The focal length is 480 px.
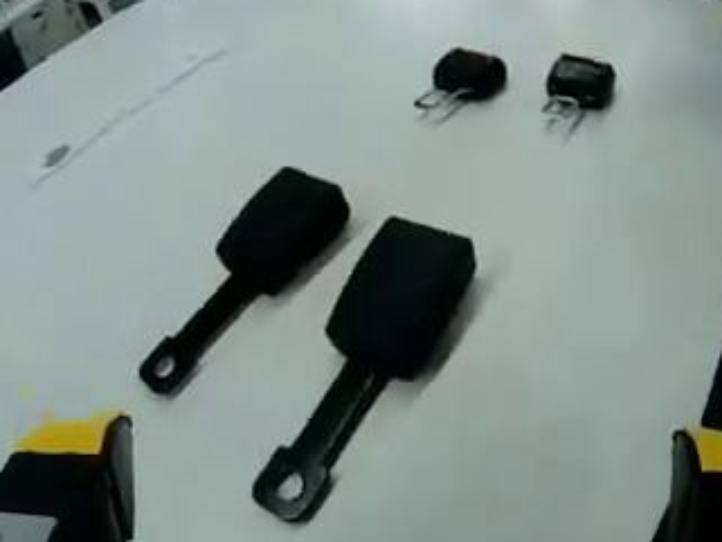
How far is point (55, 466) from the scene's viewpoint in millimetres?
76

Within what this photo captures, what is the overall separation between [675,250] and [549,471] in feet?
0.47

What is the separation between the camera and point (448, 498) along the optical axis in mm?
173

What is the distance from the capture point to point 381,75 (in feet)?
1.32

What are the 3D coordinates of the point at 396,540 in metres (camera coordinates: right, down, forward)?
(0.012, 0.107, 0.165)

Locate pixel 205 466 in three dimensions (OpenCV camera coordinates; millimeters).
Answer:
(-71, 91, 198)

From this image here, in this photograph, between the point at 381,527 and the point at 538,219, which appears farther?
the point at 538,219

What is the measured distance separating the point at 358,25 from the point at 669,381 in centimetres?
48.8

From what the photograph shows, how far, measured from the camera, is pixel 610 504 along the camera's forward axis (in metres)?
0.15

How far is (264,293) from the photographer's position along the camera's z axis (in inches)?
10.32

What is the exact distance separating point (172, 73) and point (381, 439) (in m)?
0.51

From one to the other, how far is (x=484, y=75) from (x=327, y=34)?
236mm

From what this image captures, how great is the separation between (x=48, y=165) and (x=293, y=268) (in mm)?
364

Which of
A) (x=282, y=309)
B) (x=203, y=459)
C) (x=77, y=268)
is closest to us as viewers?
(x=203, y=459)

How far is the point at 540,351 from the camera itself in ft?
0.68

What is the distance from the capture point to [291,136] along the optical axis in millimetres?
364

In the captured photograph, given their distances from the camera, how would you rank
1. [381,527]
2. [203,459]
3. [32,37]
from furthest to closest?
[32,37], [203,459], [381,527]

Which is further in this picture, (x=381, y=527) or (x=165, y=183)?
(x=165, y=183)

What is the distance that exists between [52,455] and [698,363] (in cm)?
24.1

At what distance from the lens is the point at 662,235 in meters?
0.23

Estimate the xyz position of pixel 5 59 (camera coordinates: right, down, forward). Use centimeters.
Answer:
(-164.0, -85.8, 154.8)

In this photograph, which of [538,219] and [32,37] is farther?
[32,37]

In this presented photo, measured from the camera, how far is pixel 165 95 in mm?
475
